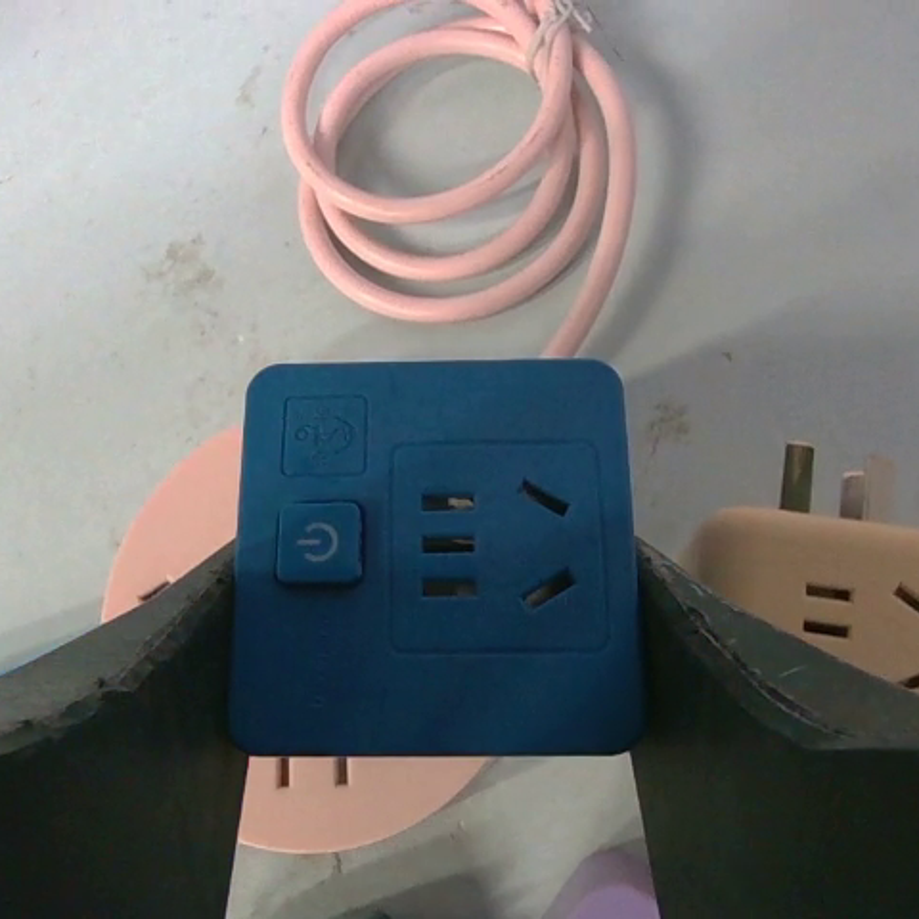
Of the tan cube adapter @ 904,598 or the dark blue cube socket adapter @ 437,627, which would a left-moving sweep hit last?
=> the dark blue cube socket adapter
To stack the dark blue cube socket adapter @ 437,627 on top of the tan cube adapter @ 904,598, which way across the picture must the dark blue cube socket adapter @ 437,627 be moved, left or right?
=> right
